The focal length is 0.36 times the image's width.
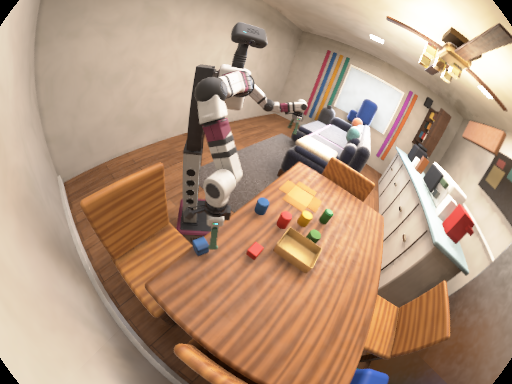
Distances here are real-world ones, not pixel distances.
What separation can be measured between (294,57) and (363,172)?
3579 mm

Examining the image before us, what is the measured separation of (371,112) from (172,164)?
4.182 meters

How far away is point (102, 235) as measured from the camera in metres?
0.594

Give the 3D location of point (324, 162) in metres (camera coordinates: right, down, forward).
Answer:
(0.836, -0.360, 2.119)

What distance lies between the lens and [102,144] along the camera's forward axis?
1.702 meters

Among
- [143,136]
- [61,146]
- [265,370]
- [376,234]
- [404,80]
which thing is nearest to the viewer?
[265,370]

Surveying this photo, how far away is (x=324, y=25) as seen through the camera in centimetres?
248.5

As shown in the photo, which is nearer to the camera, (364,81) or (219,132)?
(219,132)

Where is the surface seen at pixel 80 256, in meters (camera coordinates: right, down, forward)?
(-1.329, 0.488, 0.875)

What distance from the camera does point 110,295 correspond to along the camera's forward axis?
899mm

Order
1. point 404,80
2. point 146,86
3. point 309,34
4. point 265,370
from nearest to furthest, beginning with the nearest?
1. point 265,370
2. point 146,86
3. point 404,80
4. point 309,34

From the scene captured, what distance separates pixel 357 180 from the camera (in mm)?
1264

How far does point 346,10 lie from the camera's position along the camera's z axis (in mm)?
1453

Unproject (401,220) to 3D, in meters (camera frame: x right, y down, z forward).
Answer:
(1.751, 0.343, 1.710)

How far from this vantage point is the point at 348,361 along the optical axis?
1.369ft

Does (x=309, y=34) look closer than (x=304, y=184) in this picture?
No

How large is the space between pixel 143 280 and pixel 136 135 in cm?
215.8

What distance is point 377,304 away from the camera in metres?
0.903

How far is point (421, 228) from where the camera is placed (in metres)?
1.215

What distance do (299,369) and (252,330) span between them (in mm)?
224

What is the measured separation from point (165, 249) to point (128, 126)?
1.965 m

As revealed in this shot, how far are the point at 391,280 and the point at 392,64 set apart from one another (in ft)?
14.842

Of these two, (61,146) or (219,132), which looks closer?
(219,132)
